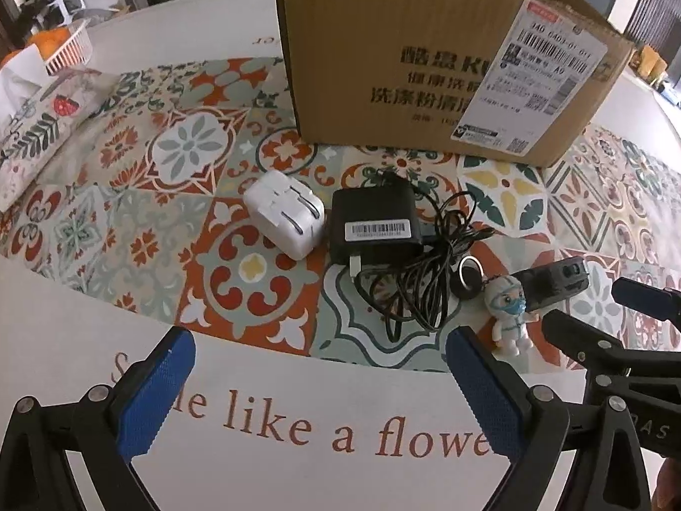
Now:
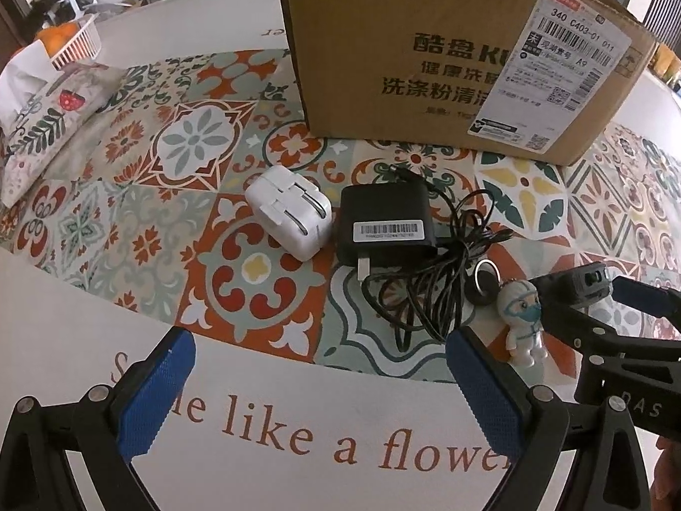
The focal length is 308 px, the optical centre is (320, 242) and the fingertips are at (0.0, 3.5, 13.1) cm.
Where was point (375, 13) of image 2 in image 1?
[366, 28]
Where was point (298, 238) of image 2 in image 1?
[294, 238]
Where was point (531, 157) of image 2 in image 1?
[512, 160]
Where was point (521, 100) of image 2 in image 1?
[501, 107]
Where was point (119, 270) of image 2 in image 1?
[117, 272]
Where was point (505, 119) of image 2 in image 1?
[486, 124]
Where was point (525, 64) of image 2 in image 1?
[505, 73]
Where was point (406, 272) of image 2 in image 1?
[394, 268]
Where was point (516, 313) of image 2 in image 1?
[501, 307]
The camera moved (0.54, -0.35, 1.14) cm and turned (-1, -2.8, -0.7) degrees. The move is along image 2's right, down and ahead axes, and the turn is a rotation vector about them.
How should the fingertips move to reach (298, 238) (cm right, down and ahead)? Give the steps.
In image 1: (294, 238)
Lens distortion: small
Without the rotation = (294, 238) rotated by (1, 2.8, 0.7) degrees = (309, 232)
Disparity in x = 309 - 298 = 11 px
Pixels from centre = 309 - 320 = -11 px
Depth = (focal length * move right - pixels from centre * move ahead) / disparity = (308 * 0.54 - (-11) * 1.14) / 11 = (166.32 - (-12.54)) / 11 = 178.86 / 11 = 16.3 cm
Right of the camera = (x - centre x) * depth / focal length = (298 - 320) * 16.3 / 308 = -1.2 cm
Down from the camera = (y - centre y) * depth / focal length = (238 - 242) * 16.3 / 308 = -0.2 cm
From the fingertips = (right, down, depth) - fingertips = (-1.2, -0.2, 16.3) - (0.0, 3.5, 13.1) = (-1.2, -3.7, 3.2) cm
Between the fingers? no
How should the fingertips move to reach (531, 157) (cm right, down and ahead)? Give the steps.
In image 1: (512, 160)
Lens distortion: too large to triangulate
Depth by eye: about 20.0 cm
Right of the camera: about 17.1 cm
Down from the camera: about -6.9 cm
From the fingertips = (right, down, depth) - fingertips = (17.1, -6.9, 20.0) - (0.0, 3.5, 13.1) = (17.1, -10.4, 6.9) cm
Between the fingers? no
